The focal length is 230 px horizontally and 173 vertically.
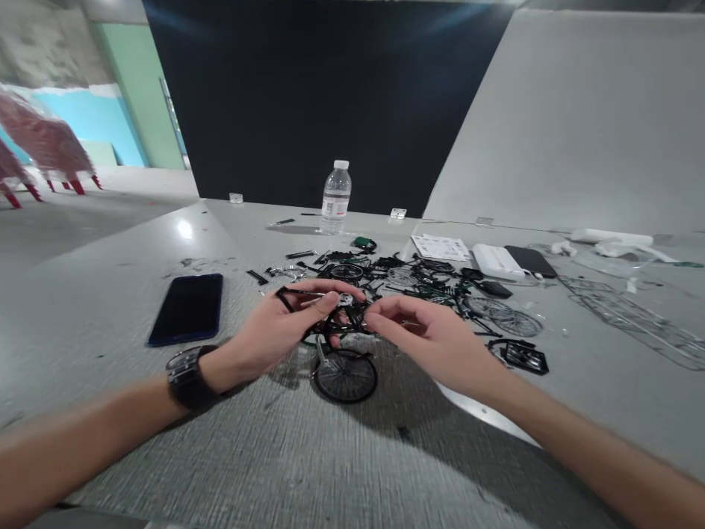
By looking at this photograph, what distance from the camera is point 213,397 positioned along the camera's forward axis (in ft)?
0.60

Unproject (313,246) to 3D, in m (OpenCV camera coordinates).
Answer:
(-0.090, -0.054, 0.518)

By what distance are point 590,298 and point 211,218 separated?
0.88m

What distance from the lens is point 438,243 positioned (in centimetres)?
62.8

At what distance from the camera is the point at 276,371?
0.25 m

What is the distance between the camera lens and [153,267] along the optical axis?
37.4 cm

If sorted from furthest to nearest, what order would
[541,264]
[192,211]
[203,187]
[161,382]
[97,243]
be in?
[203,187] > [192,211] > [541,264] > [97,243] > [161,382]

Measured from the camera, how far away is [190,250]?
0.44 meters

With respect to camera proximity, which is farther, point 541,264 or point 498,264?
point 541,264

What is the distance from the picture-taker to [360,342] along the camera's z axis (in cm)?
29.8

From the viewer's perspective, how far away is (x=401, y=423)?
0.733 feet

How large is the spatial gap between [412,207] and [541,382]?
0.66 meters

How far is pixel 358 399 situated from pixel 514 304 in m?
0.34

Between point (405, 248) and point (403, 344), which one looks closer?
point (403, 344)

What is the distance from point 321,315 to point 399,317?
98mm

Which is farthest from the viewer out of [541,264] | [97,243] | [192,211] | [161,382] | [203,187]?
[203,187]

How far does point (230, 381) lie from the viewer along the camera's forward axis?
18.4 cm

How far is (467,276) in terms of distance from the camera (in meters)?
0.49

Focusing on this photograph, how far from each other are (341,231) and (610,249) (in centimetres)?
72.7

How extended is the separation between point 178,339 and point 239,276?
0.517 feet

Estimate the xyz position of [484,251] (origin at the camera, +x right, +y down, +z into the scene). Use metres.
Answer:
(0.293, -0.040, 0.561)

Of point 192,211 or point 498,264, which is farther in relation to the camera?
point 192,211

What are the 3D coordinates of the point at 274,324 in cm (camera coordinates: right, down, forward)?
(-6.8, 6.9, 19.5)
